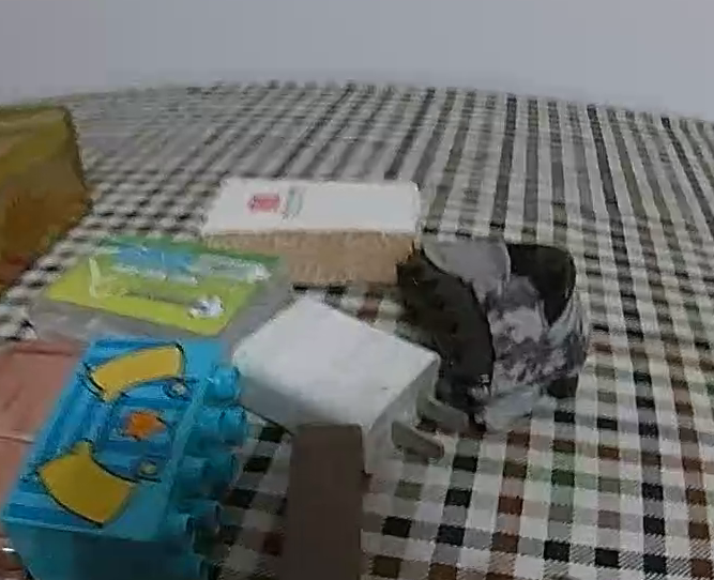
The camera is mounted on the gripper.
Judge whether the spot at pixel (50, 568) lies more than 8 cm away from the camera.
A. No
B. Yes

B

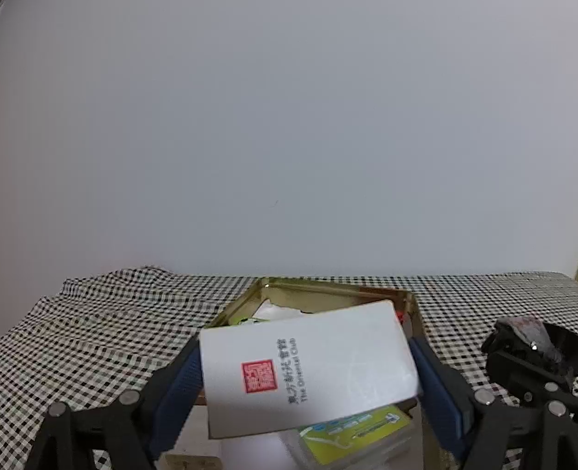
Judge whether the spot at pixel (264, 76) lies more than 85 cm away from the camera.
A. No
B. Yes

A

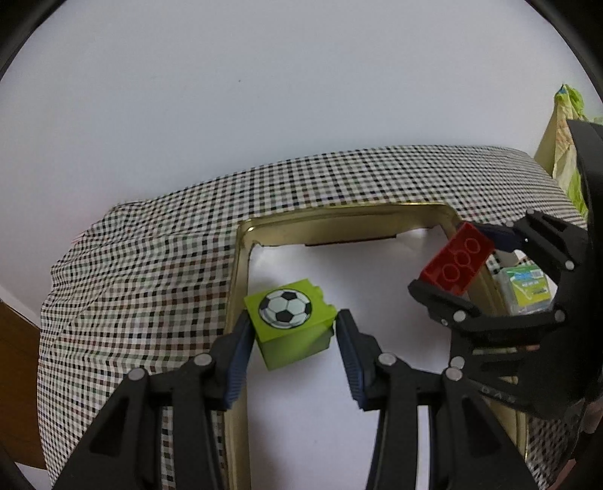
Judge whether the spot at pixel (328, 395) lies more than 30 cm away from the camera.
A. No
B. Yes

A

